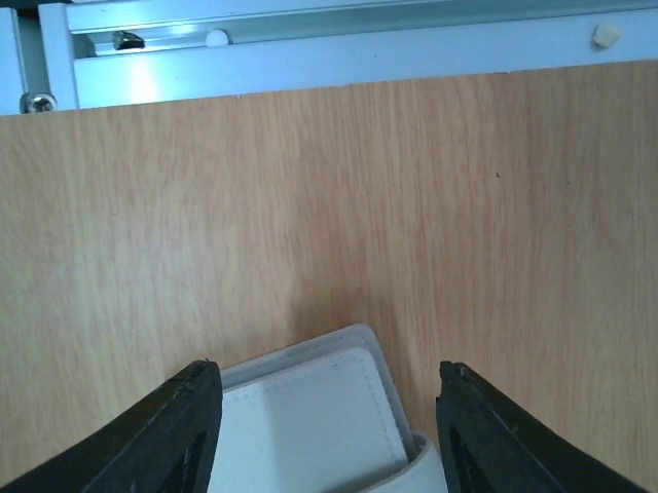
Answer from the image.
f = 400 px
<question>Now find how far the surface at x=188, y=92 is from the surface at x=553, y=195.</question>
<answer>12.8 cm</answer>
<question>Depth reading at the surface at x=553, y=195?</question>
<answer>12.8 cm</answer>
<question>Could you estimate how far the surface at x=421, y=138 is from the camera?</question>
<answer>12.7 cm</answer>
